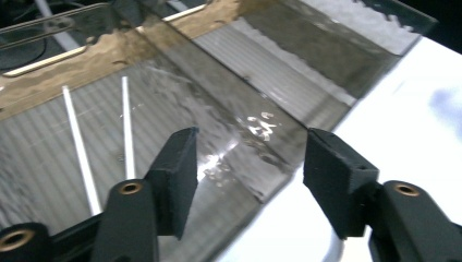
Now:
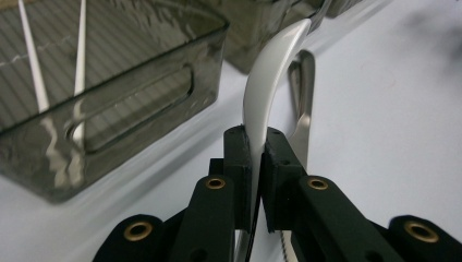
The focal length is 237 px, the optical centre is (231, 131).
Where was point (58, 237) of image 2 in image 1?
out of view
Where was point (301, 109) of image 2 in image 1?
hidden
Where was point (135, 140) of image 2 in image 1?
out of view
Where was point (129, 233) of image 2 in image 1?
on the gripper
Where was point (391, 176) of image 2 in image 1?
out of view
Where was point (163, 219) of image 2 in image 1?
out of view
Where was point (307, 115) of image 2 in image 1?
hidden
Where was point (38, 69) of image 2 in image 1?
[89, 176]
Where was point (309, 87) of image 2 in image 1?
hidden
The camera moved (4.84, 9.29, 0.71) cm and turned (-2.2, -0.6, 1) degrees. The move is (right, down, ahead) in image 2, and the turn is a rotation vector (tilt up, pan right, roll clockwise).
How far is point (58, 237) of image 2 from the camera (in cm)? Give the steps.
In image 1: out of view, so can't triangulate
Depth by eye ≈ 14.5 cm
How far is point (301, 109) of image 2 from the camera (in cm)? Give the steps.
In image 1: hidden, so can't triangulate
Depth by eye ≈ 21.2 cm
